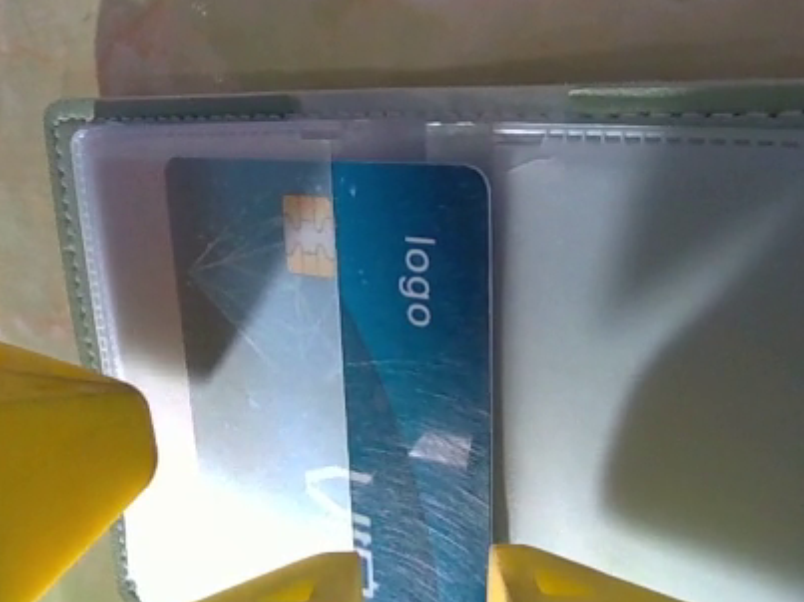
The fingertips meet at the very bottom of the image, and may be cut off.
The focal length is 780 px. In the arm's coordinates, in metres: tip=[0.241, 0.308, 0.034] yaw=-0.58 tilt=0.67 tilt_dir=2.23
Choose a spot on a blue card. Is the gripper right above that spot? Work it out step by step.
Blue card: pixel (413, 441)
Going straight down, the gripper lands at: (477, 542)
Error right in the picture ≈ -0.009 m
Error up in the picture ≈ 0.012 m
Picture right, in the arm's axes = (cos(yaw), sin(yaw)) = (cos(-0.58), sin(-0.58)) = (0.836, -0.548)
Picture up, in the arm's axes = (-sin(yaw), cos(yaw)) = (0.548, 0.836)
Move = error right · picture right + error up · picture up = -0.009 · (0.836, -0.548) + 0.012 · (0.548, 0.836) = (-0.001, 0.015) m
Goal = tip + move = (0.241, 0.308) + (-0.001, 0.015) = (0.240, 0.323) m
Length of the move = √((-0.001)² + 0.015²) = 0.015 m
Lined up (within 0.02 m)? 0.015 < 0.02, so yes
